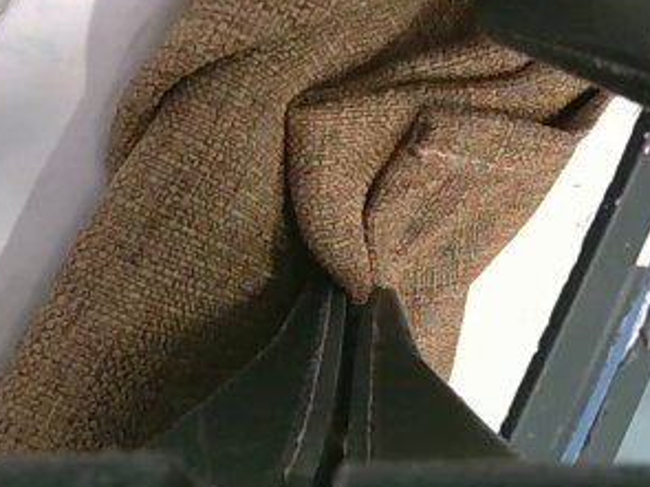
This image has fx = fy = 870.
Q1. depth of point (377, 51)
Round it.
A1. 13 centimeters.

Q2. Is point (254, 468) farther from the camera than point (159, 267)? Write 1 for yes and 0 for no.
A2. 0

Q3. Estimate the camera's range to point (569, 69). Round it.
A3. It's about 11 centimeters away.

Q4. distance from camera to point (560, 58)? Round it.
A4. 11 centimeters.

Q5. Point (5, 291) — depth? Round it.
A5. Roughly 11 centimeters from the viewpoint.

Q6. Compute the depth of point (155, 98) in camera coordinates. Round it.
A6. That's 11 centimeters.

